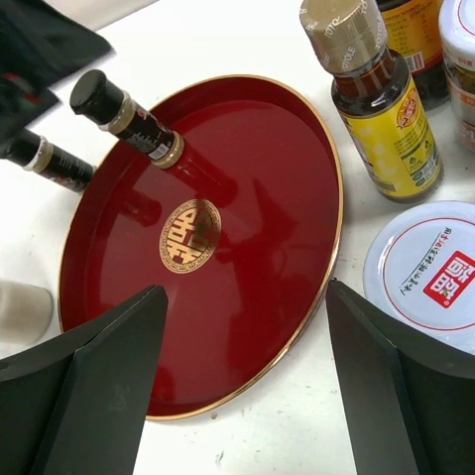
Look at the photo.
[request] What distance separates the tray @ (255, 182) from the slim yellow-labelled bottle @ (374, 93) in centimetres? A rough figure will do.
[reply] 16
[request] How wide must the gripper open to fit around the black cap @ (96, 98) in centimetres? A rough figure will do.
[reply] 4
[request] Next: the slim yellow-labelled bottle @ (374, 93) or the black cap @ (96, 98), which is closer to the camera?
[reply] slim yellow-labelled bottle
